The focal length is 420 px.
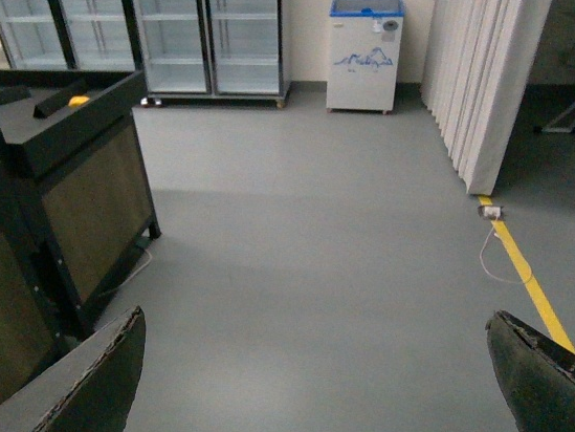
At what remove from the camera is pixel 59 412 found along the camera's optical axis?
2.56 inches

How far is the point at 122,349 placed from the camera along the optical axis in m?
0.084

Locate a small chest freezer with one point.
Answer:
[366, 51]

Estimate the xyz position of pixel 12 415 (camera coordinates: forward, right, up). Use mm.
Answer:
(63, -43, -31)

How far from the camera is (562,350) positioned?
0.269 feet

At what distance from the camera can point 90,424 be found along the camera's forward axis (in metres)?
0.074

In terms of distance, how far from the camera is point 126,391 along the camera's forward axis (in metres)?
0.087

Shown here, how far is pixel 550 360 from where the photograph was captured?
7.9cm

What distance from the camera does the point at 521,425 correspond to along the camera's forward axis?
0.088 metres

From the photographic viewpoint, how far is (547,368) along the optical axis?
0.260 feet

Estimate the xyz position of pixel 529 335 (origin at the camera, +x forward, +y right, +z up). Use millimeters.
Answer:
(86, 50, -25)
